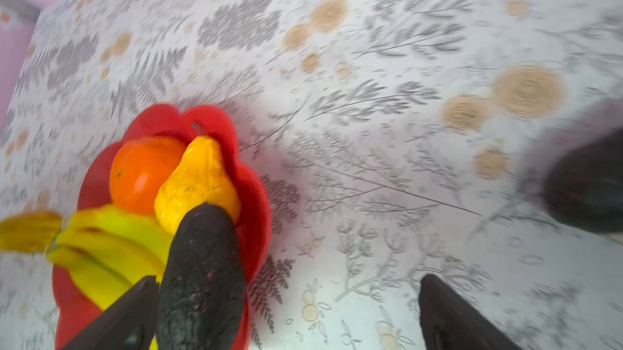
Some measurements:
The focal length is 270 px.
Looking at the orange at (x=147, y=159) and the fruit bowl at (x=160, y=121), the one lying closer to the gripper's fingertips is the orange.
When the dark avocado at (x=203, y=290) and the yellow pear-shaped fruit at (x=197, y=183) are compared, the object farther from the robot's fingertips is the yellow pear-shaped fruit.
